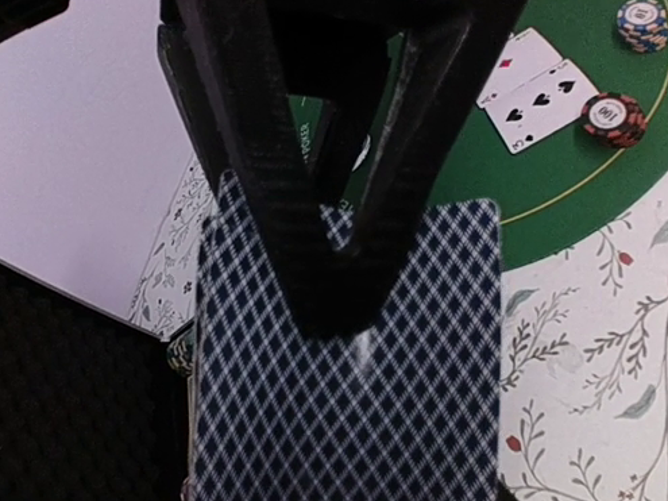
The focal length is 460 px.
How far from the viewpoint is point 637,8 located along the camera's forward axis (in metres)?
0.272

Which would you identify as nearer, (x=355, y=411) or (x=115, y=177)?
(x=355, y=411)

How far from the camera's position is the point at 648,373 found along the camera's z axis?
0.210m

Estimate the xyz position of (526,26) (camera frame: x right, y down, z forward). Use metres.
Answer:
(0.178, -0.210, 0.368)

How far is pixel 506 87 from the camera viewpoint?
0.352m

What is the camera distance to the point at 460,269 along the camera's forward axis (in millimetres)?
77

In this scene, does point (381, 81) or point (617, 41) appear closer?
point (381, 81)

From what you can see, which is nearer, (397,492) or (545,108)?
(397,492)

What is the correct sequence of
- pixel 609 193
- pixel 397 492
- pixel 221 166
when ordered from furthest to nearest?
pixel 609 193
pixel 221 166
pixel 397 492

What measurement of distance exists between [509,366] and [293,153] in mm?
244

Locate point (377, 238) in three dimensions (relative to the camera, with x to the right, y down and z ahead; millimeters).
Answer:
(7, -2, 77)

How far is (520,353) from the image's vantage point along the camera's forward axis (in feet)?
0.870

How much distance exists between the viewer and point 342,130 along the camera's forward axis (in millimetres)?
127

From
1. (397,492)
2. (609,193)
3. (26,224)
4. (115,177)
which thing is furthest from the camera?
(115,177)

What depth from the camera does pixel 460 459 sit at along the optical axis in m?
0.068

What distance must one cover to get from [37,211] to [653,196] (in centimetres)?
64.8

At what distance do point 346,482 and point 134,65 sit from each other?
0.692 m

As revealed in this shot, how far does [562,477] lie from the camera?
8.52 inches

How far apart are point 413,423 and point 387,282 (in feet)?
0.077

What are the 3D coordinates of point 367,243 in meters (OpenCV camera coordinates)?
(0.006, -0.001, 0.076)

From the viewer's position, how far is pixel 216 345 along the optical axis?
6.9 centimetres

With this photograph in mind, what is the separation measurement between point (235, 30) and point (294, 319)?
45mm

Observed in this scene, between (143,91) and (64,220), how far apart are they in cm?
22.5
